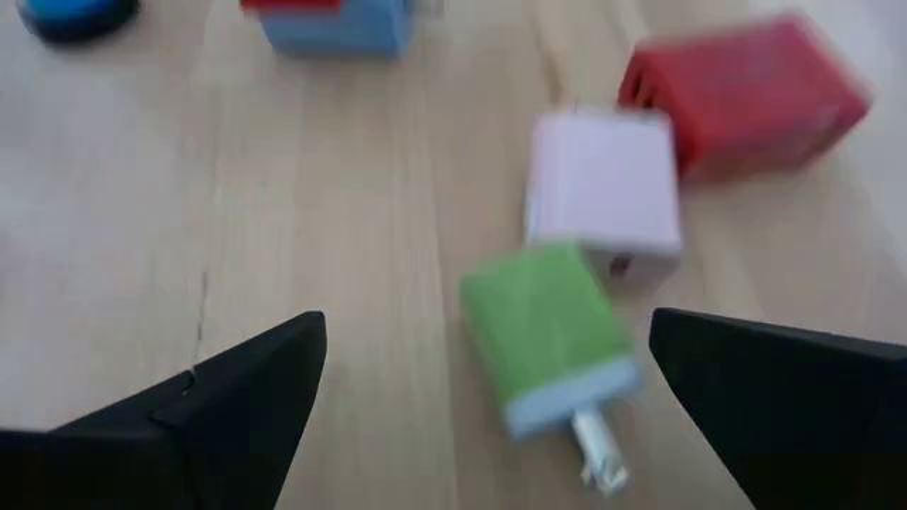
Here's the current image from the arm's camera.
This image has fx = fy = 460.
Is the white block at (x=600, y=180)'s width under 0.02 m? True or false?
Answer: False
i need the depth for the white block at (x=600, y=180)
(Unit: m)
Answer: 0.124 m
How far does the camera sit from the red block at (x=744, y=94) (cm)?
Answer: 13.5 cm
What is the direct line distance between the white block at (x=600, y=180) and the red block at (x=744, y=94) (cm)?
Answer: 5.6 cm
